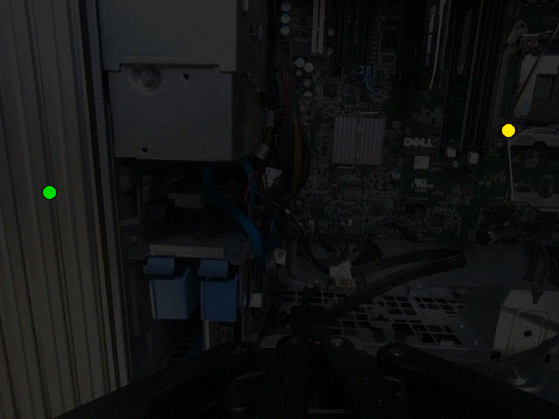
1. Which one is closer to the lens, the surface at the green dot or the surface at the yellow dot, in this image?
The surface at the yellow dot
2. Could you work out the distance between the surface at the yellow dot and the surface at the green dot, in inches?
Around 17.7in
